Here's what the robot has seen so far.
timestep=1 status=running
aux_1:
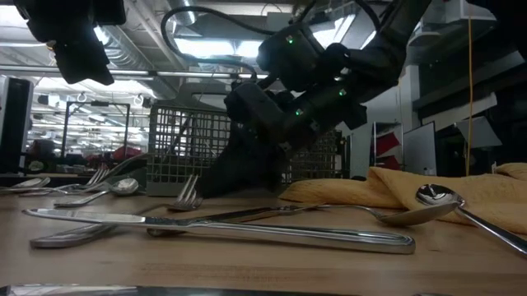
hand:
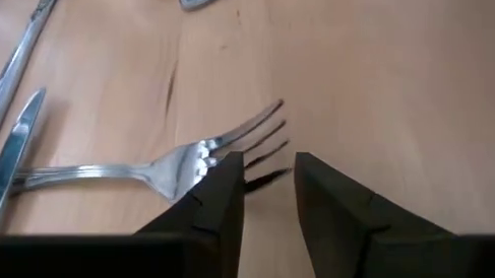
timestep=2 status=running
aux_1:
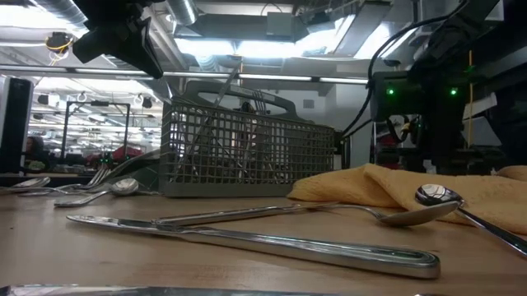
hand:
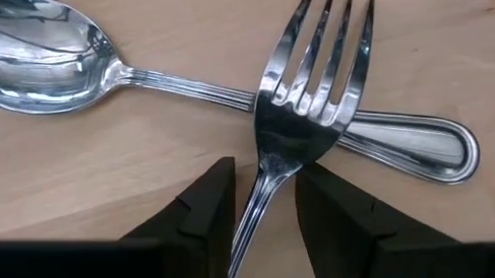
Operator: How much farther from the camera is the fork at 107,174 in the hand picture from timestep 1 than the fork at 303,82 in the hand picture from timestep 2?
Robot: 50 millimetres
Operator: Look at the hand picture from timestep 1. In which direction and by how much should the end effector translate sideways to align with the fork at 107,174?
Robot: left 72 millimetres
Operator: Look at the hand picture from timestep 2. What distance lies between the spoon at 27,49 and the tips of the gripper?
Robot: about 91 millimetres
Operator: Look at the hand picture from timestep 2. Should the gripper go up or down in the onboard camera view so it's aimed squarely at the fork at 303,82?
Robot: up
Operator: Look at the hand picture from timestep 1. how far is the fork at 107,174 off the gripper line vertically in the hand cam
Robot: down 25 millimetres
